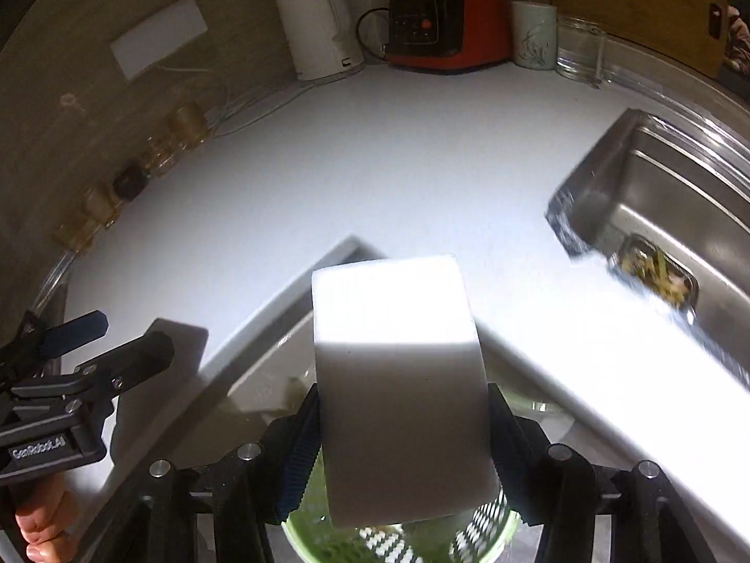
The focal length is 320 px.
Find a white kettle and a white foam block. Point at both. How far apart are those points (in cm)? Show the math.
White kettle: at (322, 42), depth ≈ 42.2 cm
White foam block: at (402, 386), depth ≈ 10.8 cm
Difference across the image ≈ 54.7 cm
Depth difference = 42.2 - 10.8 = 31.4 cm
Straight-line distance = sqrt(difference across the image^2 + depth difference^2) = sqrt(54.7^2 + 31.4^2) = 63.1 cm
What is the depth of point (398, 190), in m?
0.268
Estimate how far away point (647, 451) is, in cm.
13.0
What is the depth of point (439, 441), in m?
0.102
